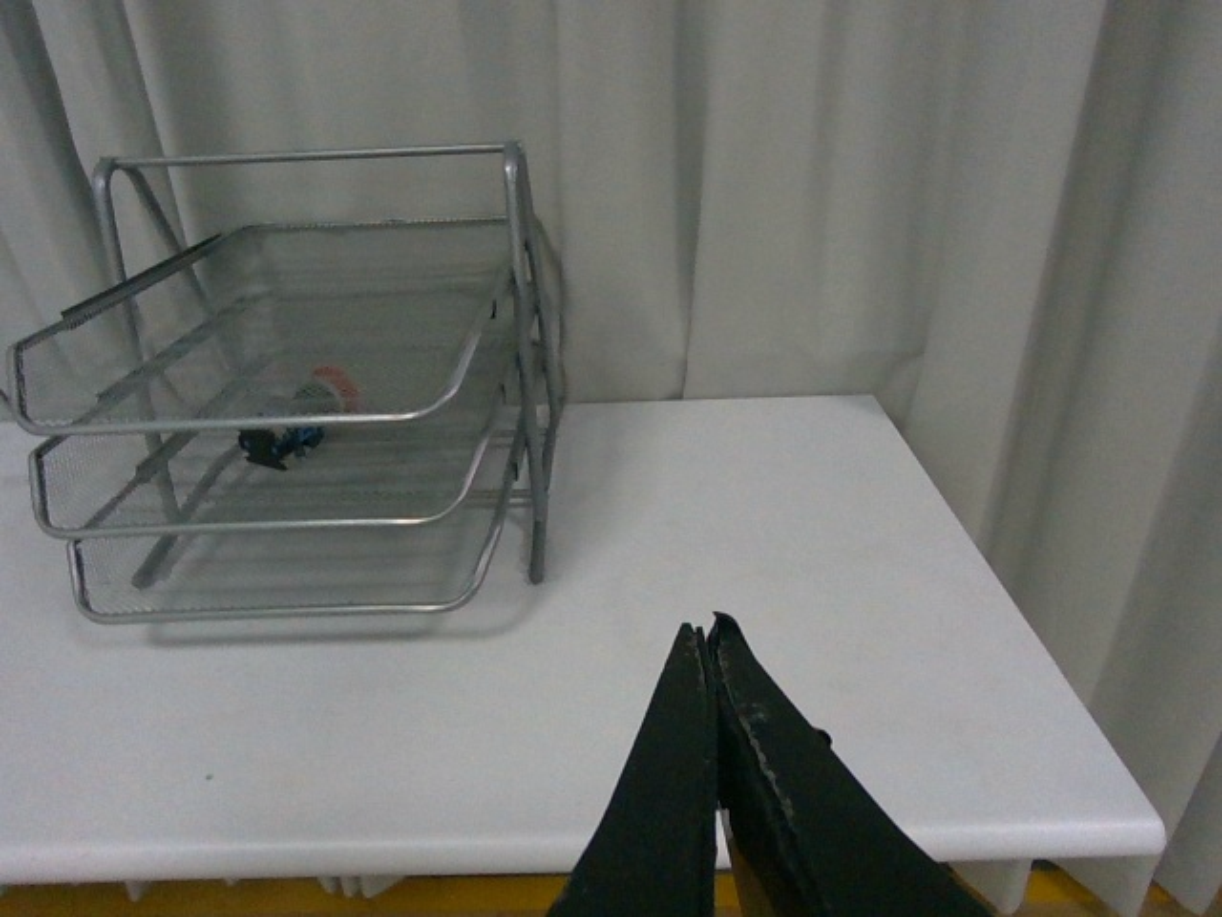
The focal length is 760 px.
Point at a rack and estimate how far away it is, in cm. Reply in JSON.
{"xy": [235, 482], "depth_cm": 63.7}
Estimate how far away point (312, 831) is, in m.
0.369
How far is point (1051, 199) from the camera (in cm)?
59.4
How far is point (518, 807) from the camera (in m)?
0.378
